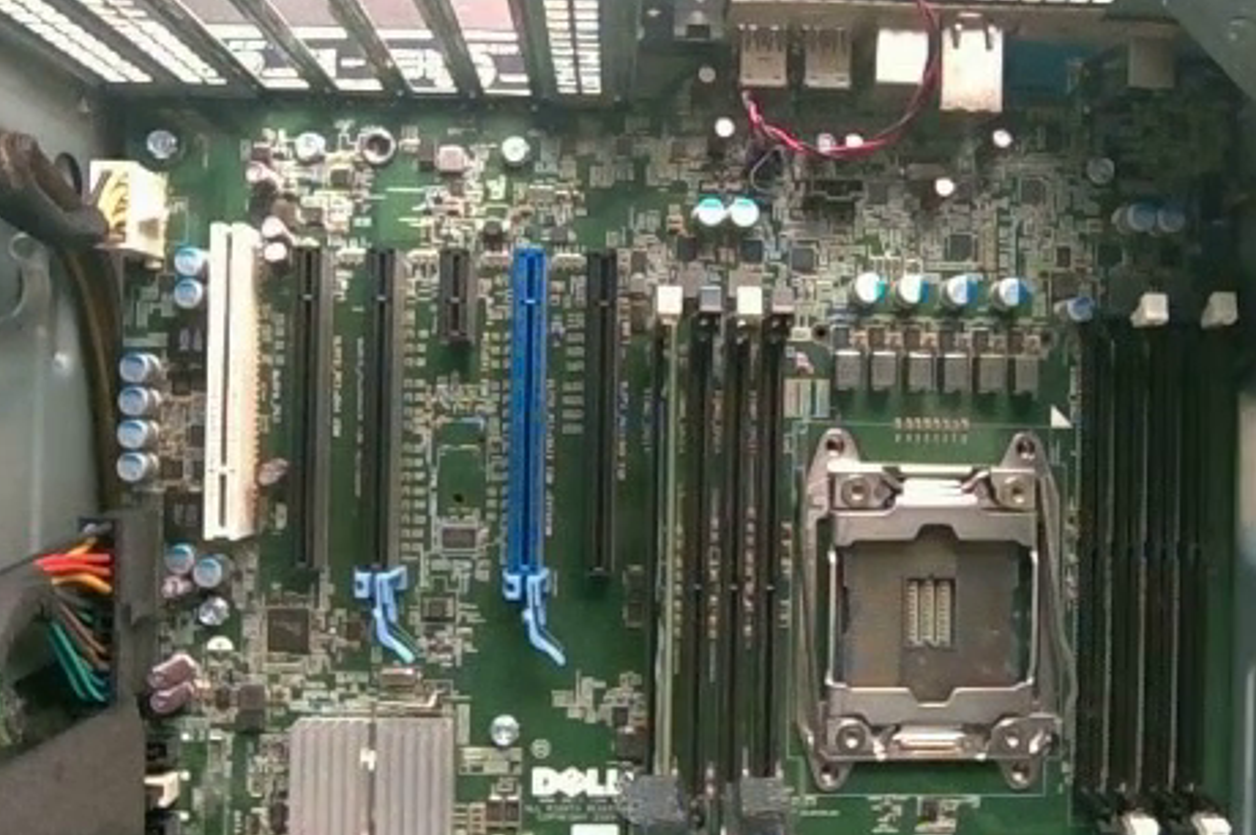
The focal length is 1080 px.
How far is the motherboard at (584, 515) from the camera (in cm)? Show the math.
True size ≈ 30.9 cm
Edges: (167, 515), (1230, 515)
Size in the image = 1230 - 167 = 1063 px
Depth = focal length × true size / size in the image = 1080 × 30.9 / 1063 = 31.4 cm
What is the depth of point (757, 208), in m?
0.31
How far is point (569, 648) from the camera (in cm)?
31.0
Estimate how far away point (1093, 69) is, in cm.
31.3
